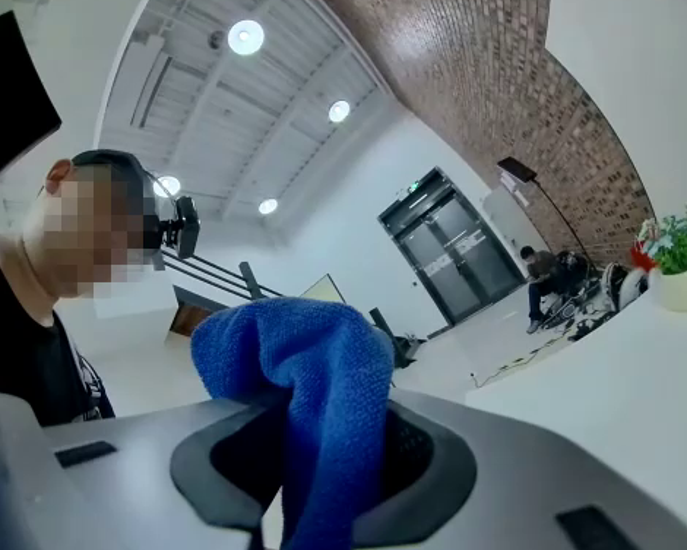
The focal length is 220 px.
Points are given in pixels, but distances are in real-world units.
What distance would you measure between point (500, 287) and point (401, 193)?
3.131m

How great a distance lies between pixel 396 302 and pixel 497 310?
2.295 m

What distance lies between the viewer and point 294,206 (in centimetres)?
677.0

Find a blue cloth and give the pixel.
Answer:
(307, 405)

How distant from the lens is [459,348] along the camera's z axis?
334.7 centimetres

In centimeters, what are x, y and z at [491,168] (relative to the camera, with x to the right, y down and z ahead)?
(258.0, -181.8, 324.9)

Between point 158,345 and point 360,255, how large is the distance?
496.6cm

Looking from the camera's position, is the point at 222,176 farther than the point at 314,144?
No

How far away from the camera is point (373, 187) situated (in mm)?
5503

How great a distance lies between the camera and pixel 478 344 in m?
3.001

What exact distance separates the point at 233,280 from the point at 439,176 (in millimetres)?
5122

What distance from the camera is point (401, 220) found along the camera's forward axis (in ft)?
17.423

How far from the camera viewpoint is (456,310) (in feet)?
15.726

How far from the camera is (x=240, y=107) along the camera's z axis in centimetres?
377.8

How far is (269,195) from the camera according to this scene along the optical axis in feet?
21.347

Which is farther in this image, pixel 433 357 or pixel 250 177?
pixel 250 177

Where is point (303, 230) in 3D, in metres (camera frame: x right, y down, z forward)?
(-1.237, -1.387, 6.680)

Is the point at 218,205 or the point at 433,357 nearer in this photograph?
the point at 433,357
